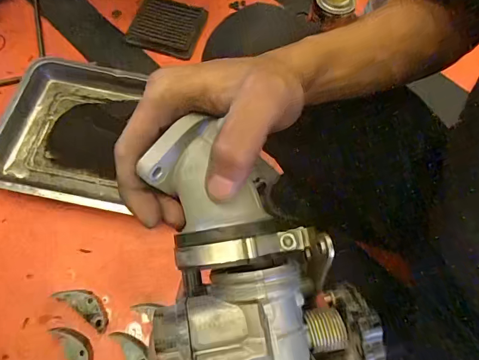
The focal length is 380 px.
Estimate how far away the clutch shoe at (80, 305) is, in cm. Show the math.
Opposite edges: (55, 292), (104, 331)
Physical size parallel to the image plane ~ 8.9 cm
Size in the image = sqrt((104 - 55)**2 + (331 - 292)**2) = 63 px
Distance = focal length * physical size / size in the image = 380 * 8.9 / 63 = 53.7 cm
